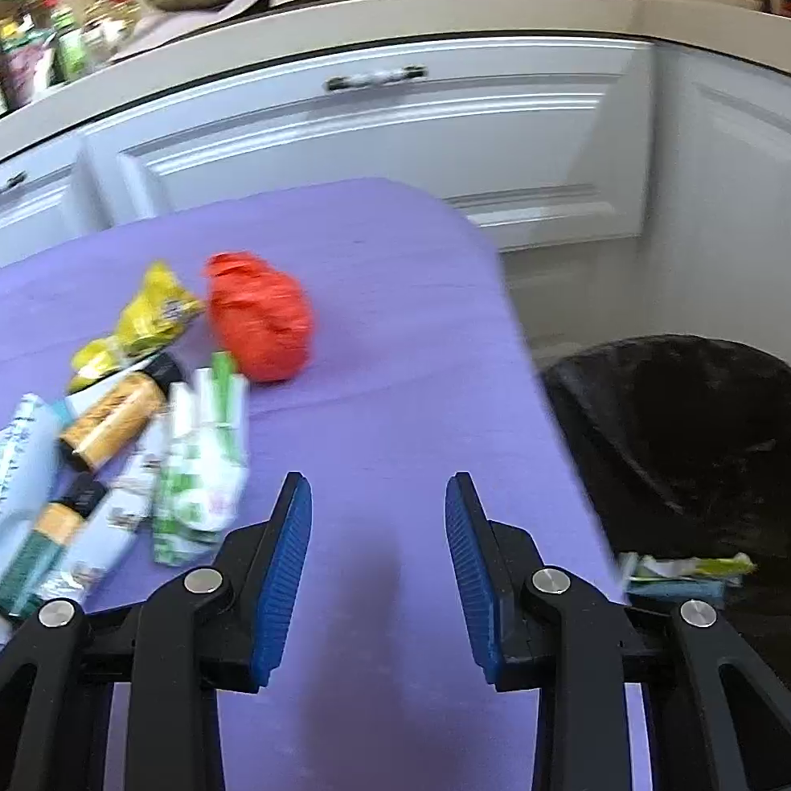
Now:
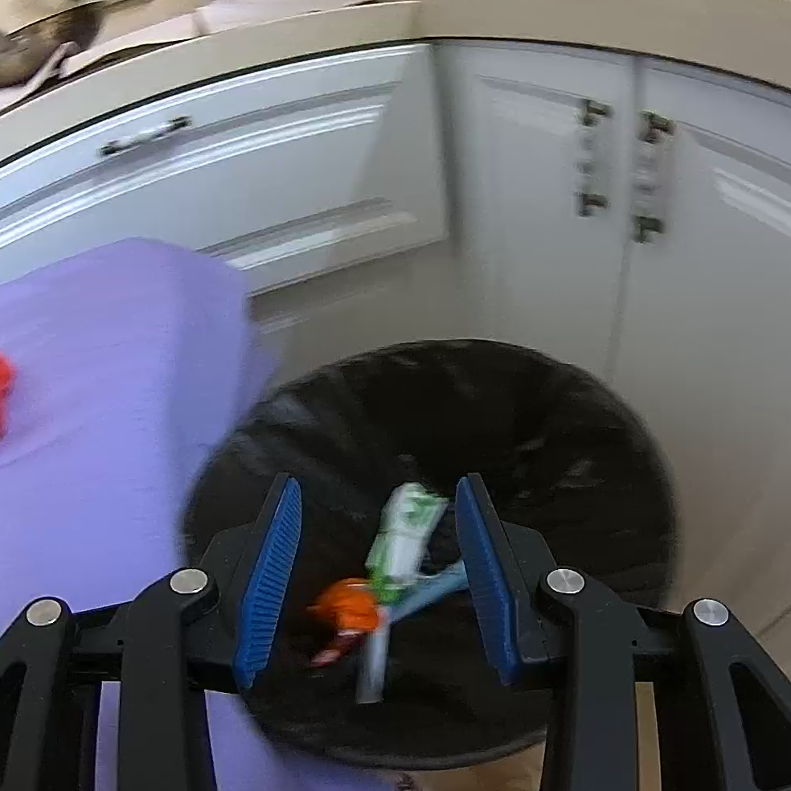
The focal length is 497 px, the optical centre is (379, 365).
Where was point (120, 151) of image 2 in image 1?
[346, 89]
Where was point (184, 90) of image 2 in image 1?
[415, 40]
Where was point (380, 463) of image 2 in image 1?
[630, 446]
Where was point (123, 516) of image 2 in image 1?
[540, 475]
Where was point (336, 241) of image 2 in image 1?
[541, 219]
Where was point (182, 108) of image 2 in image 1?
[414, 57]
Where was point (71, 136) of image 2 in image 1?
[286, 65]
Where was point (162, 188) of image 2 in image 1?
[382, 135]
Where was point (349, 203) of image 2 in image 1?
[560, 184]
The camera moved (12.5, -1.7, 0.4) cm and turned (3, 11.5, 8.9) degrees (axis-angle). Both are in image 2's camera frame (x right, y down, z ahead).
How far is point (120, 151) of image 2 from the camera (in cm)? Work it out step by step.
Same point in image 1: (346, 89)
Lens distortion: too large to triangulate
Depth by eye ≈ 51.4 cm
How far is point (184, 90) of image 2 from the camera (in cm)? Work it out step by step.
Same point in image 1: (415, 40)
Lens distortion: too large to triangulate
Depth by eye ≈ 52.9 cm
